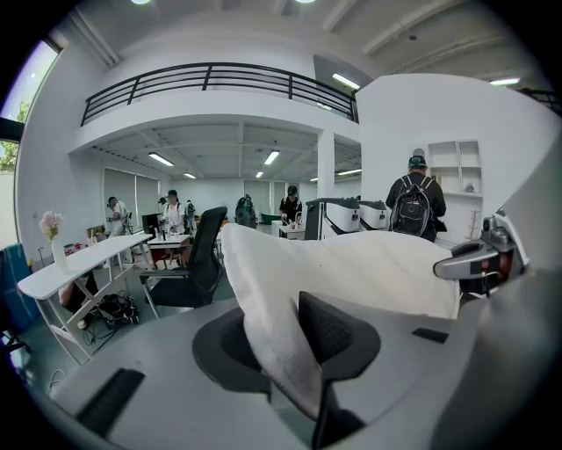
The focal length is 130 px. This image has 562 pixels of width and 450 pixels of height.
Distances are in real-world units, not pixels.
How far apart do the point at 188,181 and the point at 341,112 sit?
6105 mm

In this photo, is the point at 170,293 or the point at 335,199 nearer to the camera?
the point at 170,293

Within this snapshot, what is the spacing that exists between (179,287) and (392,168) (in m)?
3.059

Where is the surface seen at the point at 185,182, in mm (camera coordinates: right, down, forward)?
(-4295, -1992, 4930)

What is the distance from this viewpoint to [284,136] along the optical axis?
9.342ft

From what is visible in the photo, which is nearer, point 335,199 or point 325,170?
point 335,199

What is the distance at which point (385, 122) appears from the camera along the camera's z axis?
65.88 inches

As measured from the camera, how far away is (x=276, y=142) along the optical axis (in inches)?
126.01

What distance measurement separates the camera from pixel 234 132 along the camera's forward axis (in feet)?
8.270

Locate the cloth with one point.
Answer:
(282, 352)

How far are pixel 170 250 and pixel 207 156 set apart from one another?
11.220 feet

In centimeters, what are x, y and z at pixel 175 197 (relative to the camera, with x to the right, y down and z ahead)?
(-189.3, -53.0, 192.7)

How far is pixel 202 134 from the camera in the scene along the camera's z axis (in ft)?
7.779

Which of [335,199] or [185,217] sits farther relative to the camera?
[185,217]

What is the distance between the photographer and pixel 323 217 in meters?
1.685

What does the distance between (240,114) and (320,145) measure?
1500 millimetres

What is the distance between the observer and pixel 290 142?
10.506 feet

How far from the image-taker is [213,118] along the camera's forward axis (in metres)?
1.590
